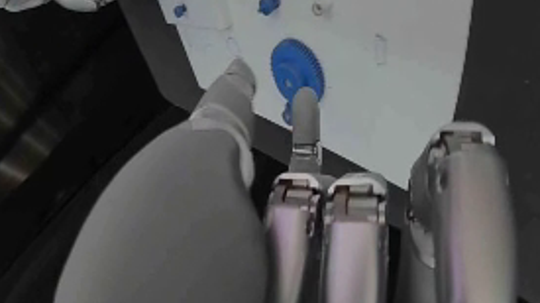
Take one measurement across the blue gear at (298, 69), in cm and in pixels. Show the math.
Real size: about 4.8 cm
Opposite edges: (271, 69), (323, 69)
Size in the image = 323 - 271 = 52 px
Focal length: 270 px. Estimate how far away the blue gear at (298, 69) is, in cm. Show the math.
Depth = focal length * real size / size in the image = 270 * 4.8 / 52 = 24.9 cm
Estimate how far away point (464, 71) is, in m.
0.14
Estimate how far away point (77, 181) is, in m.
0.77
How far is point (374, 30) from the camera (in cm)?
17.0
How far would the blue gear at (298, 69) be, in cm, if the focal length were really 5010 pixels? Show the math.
Depth = focal length * real size / size in the image = 5010 * 4.8 / 52 = 462.5 cm
